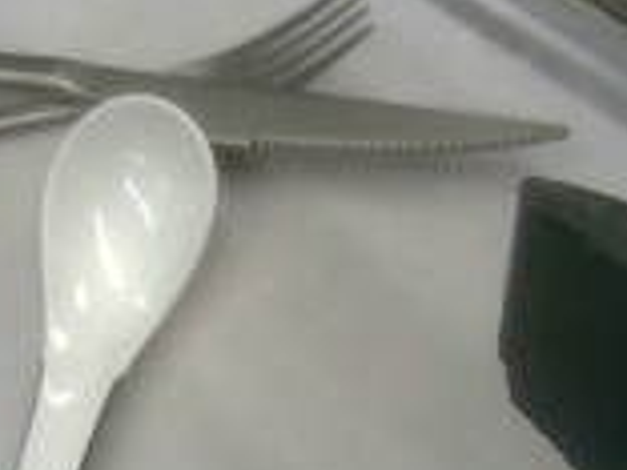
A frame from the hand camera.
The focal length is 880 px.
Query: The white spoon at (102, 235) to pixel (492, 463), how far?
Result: 98 mm
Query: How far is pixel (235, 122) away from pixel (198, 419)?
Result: 72 mm
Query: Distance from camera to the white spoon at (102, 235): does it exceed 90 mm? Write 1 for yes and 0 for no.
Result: 1
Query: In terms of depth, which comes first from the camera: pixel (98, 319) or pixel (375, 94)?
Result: Pixel (98, 319)
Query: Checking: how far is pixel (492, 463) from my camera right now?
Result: 192 mm
